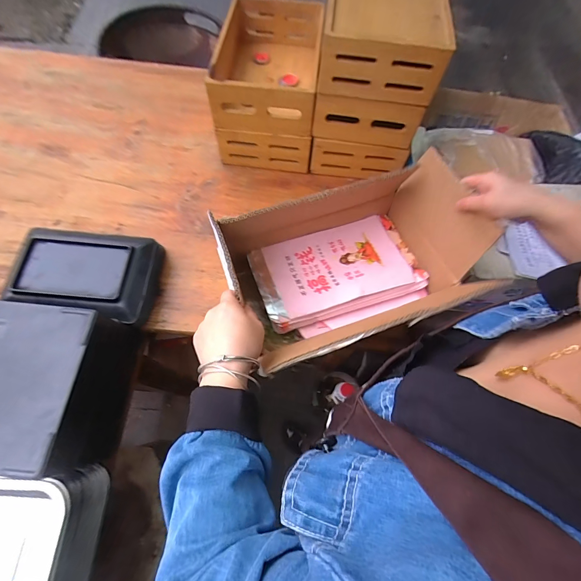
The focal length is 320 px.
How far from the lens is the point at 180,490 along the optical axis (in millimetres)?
267

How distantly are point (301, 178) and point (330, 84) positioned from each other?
220 millimetres

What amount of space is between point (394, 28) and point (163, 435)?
5.053ft

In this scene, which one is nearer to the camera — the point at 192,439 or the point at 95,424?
the point at 192,439

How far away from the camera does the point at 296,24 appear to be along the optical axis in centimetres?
70.2

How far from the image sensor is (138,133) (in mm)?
788

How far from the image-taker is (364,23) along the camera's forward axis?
83.1 centimetres

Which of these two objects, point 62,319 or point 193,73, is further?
point 193,73

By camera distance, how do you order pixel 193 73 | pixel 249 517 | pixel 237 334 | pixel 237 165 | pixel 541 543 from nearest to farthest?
pixel 541 543 → pixel 249 517 → pixel 237 334 → pixel 237 165 → pixel 193 73

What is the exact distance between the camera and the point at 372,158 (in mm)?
698

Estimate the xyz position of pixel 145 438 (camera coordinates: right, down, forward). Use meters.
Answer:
(-0.553, 0.566, 1.214)

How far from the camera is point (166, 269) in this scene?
64.6cm

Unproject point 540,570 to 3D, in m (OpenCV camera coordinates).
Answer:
(0.081, 0.091, 0.103)

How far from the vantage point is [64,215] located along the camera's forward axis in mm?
685

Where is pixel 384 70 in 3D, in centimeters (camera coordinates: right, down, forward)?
(15.4, -36.0, 52.0)

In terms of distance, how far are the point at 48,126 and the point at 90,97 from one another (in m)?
0.14

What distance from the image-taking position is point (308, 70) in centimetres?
77.7

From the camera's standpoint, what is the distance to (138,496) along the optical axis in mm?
885

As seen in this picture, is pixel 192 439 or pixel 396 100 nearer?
pixel 192 439

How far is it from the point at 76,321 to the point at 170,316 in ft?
0.57

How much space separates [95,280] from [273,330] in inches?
12.76

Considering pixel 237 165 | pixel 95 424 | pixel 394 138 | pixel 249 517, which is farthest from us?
pixel 237 165

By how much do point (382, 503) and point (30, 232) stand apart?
728 mm
